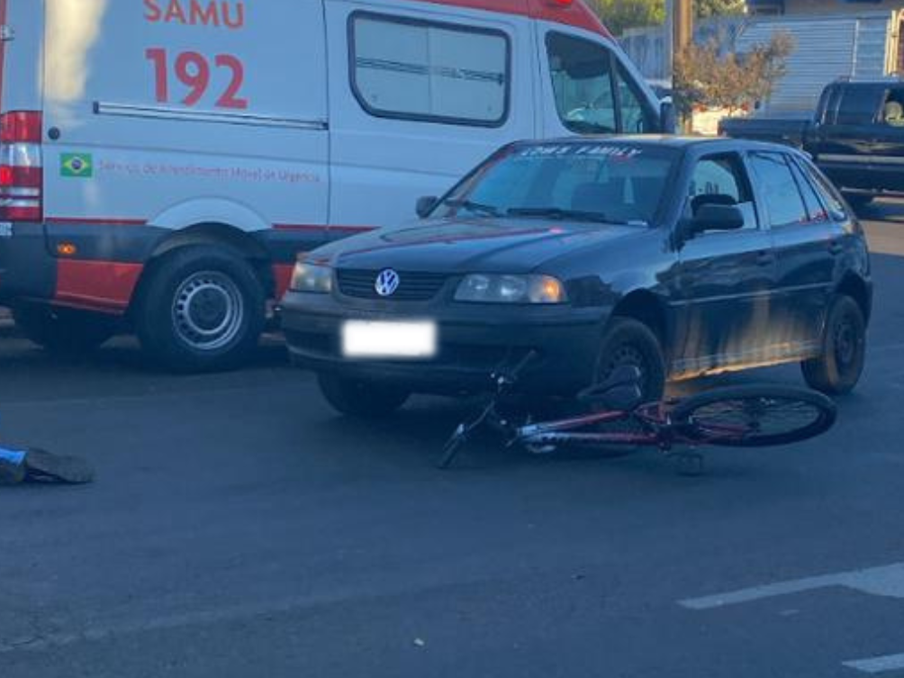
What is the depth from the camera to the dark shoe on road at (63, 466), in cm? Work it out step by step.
Edge pixels: (24, 464), (94, 471)
Real size across the line of sight ≈ 29.9 cm
Size in pixels = √((94 - 24)² + (471 - 464)²) = 70 px
Focal length ≈ 1780 px
Distance = focal length × real size / size in pixels = 1780 × 29.9 / 70 = 760.3 cm
